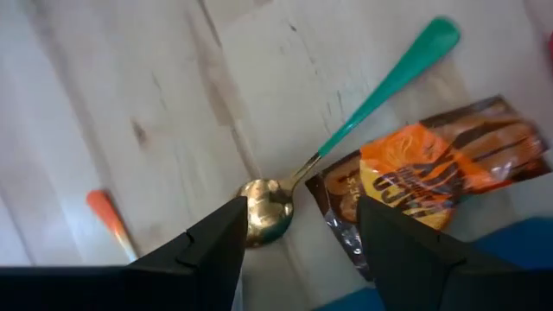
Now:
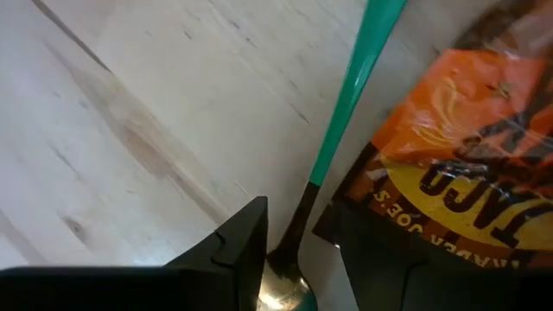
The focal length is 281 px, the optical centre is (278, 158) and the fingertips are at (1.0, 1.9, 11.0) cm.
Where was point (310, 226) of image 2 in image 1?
[305, 179]
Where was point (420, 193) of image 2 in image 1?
[371, 186]
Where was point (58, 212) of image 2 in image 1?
[131, 117]
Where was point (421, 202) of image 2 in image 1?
[370, 190]
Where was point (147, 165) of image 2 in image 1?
[216, 114]
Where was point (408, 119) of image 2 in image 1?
[381, 147]
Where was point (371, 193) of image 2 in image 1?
[346, 177]
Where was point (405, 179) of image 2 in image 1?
[367, 176]
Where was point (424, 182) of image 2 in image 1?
[376, 181]
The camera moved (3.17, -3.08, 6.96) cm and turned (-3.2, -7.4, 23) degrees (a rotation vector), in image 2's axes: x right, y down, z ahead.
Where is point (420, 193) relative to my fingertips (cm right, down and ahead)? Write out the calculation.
In image 1: (371, 186)
Lens distortion: small
Corrected for the turn = (371, 186) rotated by (3.2, 7.4, -23) degrees = (413, 124)
Parallax in y = 124 - 193 = -69 px
Pixels from centre = 124 - 158 = -34 px
Depth = (focal length * move down - pixels from centre * move ahead) / parallax = (281 * (-3.08) - (-34) * 6.96) / (-69) = (-865.48 - (-236.64)) / (-69) = -628.84 / (-69) = 9.1 cm
Right of the camera = (x - centre x) * depth / focal length = (420 - 278) * 9.1 / 281 = 4.6 cm
Down from the camera = (y - centre y) * depth / focal length = (193 - 158) * 9.1 / 281 = 1.1 cm
From the fingertips = (right, down, depth) - fingertips = (4.6, 1.1, 9.1) - (1.0, 1.9, 11.0) = (3.6, -0.8, -1.9) cm
Is that point where the fingertips would close? maybe
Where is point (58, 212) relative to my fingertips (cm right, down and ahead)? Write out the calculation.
In image 1: (131, 117)
Lens distortion: small
Corrected for the turn = (131, 117) rotated by (3.2, 7.4, -23) degrees = (166, 155)
Parallax in x = 166 - 58 = 108 px
Pixels from centre = 166 - 278 = -112 px
Depth = (focal length * move right - pixels from centre * move ahead) / parallax = (281 * 3.17 - (-112) * 6.96) / 108 = (890.77 - (-779.52)) / 108 = 1670.29 / 108 = 15.5 cm
Right of the camera ≈ -12.3 cm
Down from the camera ≈ 3.0 cm
From the fingertips = (right, down, depth) - fingertips = (-12.3, 3.0, 15.5) - (1.0, 1.9, 11.0) = (-13.3, 1.1, 4.5) cm
Is that point where the fingertips would close? no
